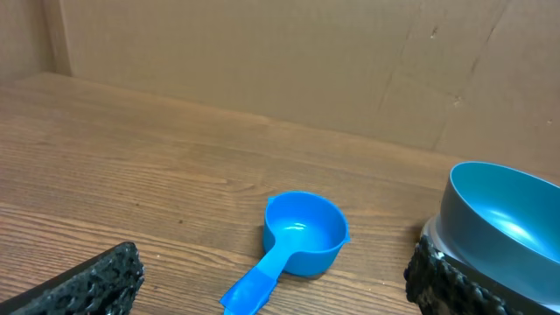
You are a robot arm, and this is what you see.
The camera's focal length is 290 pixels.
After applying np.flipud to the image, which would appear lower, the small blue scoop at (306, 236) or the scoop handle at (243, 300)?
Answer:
The small blue scoop
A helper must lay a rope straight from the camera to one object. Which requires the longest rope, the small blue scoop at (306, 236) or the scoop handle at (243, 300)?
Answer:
The small blue scoop
